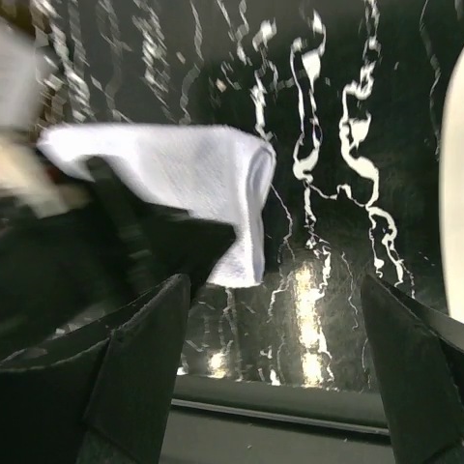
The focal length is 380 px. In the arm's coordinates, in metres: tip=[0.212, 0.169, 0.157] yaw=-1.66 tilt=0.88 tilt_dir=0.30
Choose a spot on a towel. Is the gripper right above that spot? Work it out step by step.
Towel: at (212, 171)
Going straight down, the gripper lands at: (360, 247)
Error right in the picture ≈ -0.118 m
Error up in the picture ≈ 0.060 m
Picture right, in the arm's axes = (cos(yaw), sin(yaw)) = (cos(-1.66), sin(-1.66)) = (-0.089, -0.996)
Picture up, in the arm's axes = (-sin(yaw), cos(yaw)) = (0.996, -0.089)
Move = error right × picture right + error up × picture up = -0.118 × (-0.089, -0.996) + 0.060 × (0.996, -0.089) = (0.070, 0.112) m
Target = tip + move = (0.212, 0.169) + (0.070, 0.112) = (0.282, 0.281) m
Distance to move = √(0.070² + 0.112²) = 0.132 m
Lined up (within 0.02 m)? 0.132 ≥ 0.02, so no
